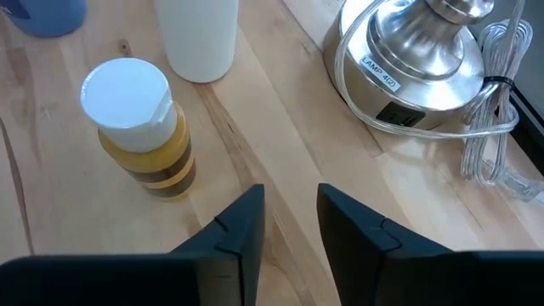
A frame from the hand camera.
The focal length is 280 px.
The small ochre bottle within 10 cm of the fingers' ends? (Y/N)
Y

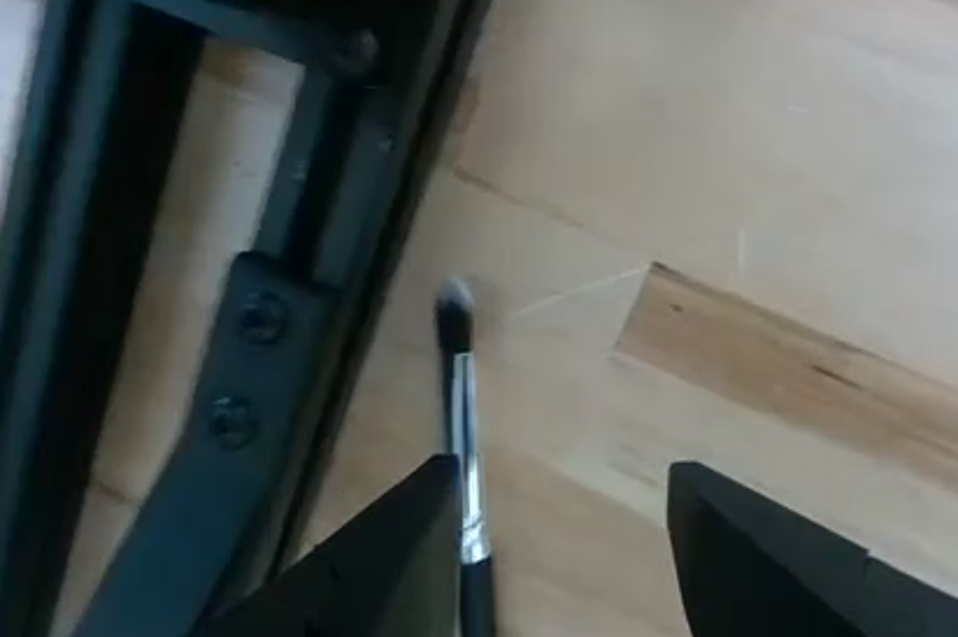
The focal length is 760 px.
The thin dark-handled paintbrush within 12 cm of the fingers' ends? (Y/N)
Y

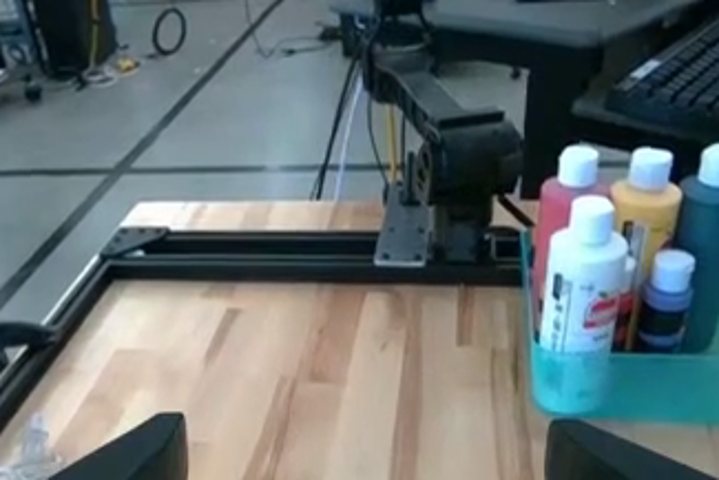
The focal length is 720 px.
The white bottle within 60 cm of the fingers' ends? (Y/N)
Y

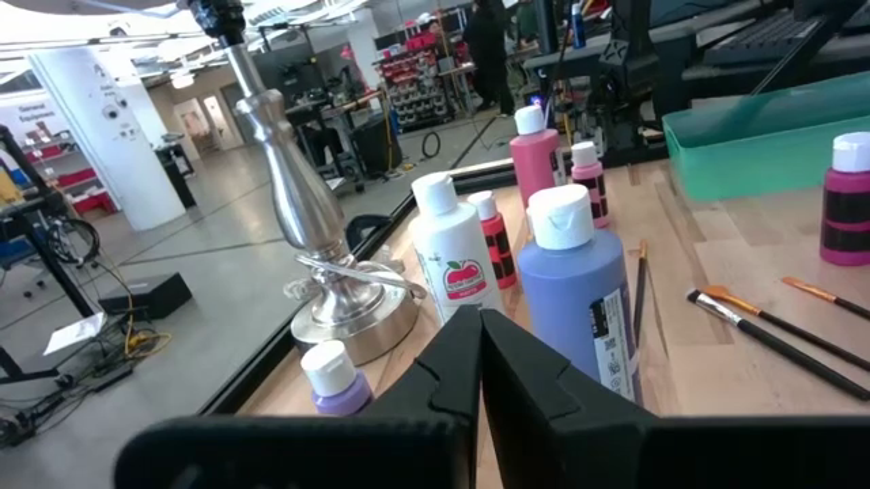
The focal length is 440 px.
The blue bottle @ [568, 262] within 25 cm of the fingers' ends? (Y/N)
Y

